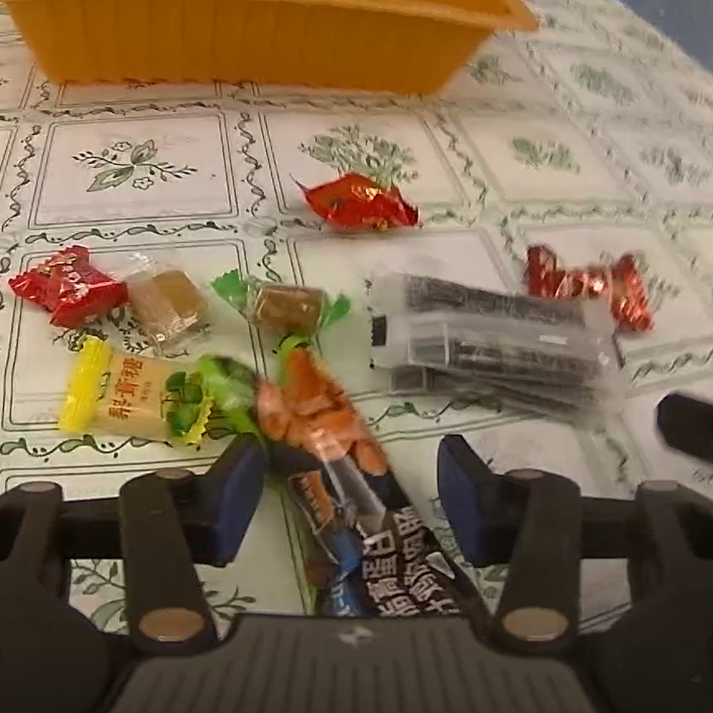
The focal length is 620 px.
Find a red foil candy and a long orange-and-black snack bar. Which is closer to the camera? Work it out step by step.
Red foil candy: at (362, 203), depth ≈ 22.7 cm
Long orange-and-black snack bar: at (325, 435), depth ≈ 14.8 cm
Compare the depths: 14.8 < 22.7
Closer to the camera: long orange-and-black snack bar
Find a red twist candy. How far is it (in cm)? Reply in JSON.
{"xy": [586, 289], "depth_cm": 22.2}
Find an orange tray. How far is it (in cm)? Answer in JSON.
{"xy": [247, 27], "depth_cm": 26.2}
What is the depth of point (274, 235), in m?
0.232
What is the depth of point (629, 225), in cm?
27.8
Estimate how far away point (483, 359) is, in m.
0.183
